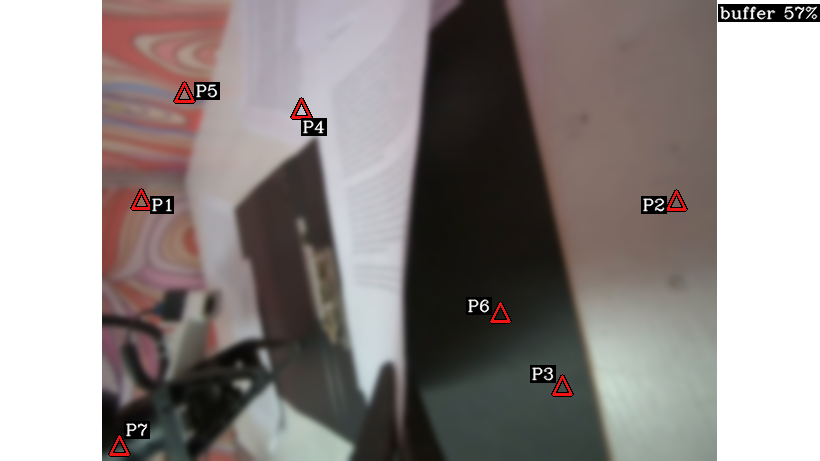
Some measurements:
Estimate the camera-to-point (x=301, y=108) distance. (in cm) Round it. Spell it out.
twenty-seven centimetres

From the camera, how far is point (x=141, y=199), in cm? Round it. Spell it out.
sixty-nine centimetres

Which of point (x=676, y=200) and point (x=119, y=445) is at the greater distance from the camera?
point (x=119, y=445)

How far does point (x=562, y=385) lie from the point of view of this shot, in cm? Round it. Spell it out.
fourteen centimetres

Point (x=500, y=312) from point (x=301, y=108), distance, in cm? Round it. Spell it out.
twenty-six centimetres

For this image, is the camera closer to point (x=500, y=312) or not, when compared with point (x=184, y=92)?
yes

